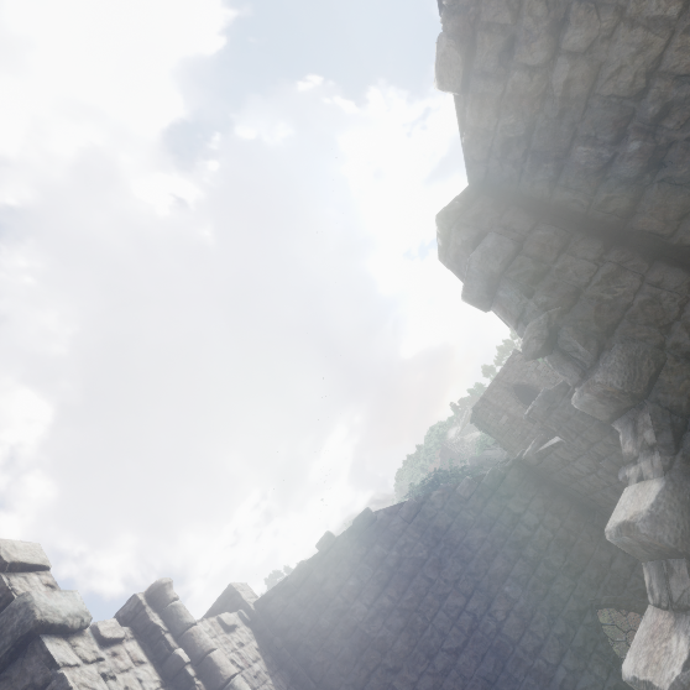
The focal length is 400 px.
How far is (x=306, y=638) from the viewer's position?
435 inches

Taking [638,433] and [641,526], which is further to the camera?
[638,433]

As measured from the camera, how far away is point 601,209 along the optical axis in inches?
202

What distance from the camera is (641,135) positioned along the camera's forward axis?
4301mm

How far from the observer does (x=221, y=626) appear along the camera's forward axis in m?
9.79

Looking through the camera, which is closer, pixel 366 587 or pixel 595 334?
pixel 595 334

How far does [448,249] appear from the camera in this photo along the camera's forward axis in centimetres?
604

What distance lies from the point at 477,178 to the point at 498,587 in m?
10.8

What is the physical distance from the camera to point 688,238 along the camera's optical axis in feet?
15.5

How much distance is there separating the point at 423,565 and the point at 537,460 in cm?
451

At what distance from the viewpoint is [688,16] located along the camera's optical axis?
3.49 metres

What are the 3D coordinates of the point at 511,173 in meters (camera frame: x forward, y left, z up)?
(5.57, -2.29, 2.36)

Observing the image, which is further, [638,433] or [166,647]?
[166,647]

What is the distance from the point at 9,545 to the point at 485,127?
25.9 ft

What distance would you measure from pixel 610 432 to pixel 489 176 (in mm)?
5574

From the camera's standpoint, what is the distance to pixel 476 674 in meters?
10.2

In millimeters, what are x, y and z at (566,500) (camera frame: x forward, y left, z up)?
(12016, -6628, -4653)

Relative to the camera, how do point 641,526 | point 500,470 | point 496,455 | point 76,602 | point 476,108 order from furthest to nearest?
point 496,455 > point 500,470 > point 476,108 > point 76,602 > point 641,526

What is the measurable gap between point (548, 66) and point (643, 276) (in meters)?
2.65

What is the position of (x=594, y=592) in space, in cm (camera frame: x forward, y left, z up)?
(1074, -666, -665)

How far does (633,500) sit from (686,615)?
0.97m

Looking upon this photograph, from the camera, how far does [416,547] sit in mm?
11842

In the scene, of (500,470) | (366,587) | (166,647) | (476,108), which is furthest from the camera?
(500,470)
